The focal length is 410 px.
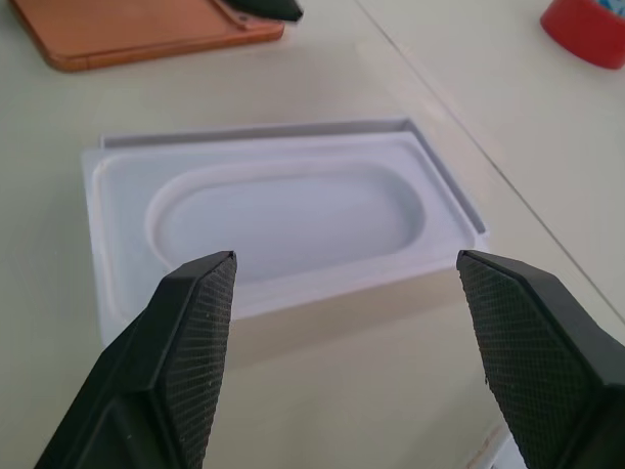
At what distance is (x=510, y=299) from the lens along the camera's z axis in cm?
7.5

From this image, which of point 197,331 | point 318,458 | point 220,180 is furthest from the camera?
point 220,180

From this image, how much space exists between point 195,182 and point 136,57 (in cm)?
11.2

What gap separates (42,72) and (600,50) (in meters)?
0.543

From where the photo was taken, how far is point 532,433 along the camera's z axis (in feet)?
0.225

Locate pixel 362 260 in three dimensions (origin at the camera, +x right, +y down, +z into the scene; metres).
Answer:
(0.024, 0.012, 0.190)

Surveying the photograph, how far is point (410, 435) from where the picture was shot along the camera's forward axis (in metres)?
0.151

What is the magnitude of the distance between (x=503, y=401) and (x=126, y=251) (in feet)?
0.465

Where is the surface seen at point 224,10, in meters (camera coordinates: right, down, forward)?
(-0.063, -0.161, 0.289)

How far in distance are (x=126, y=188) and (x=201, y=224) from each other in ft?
0.117

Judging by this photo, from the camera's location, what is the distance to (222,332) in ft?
0.280

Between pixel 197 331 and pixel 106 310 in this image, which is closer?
pixel 197 331

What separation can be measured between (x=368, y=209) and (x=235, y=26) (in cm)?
17.0

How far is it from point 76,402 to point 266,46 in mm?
296

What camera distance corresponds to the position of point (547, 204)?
0.277 meters

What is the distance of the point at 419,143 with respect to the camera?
25.9 cm

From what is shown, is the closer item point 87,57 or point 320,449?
point 320,449

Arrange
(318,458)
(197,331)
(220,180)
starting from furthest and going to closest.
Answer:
(220,180) > (318,458) > (197,331)

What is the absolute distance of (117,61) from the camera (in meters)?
0.242

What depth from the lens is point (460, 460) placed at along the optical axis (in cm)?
15.1

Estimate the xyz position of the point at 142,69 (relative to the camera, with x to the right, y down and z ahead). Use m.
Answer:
(-0.106, -0.104, 0.251)

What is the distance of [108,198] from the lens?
0.566 feet
